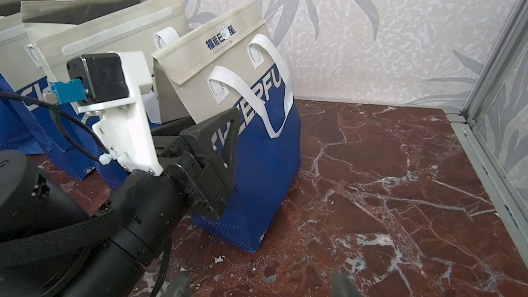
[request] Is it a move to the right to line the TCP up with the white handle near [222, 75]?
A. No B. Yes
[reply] A
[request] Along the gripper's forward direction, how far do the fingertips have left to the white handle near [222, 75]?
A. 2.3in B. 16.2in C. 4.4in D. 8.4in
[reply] D
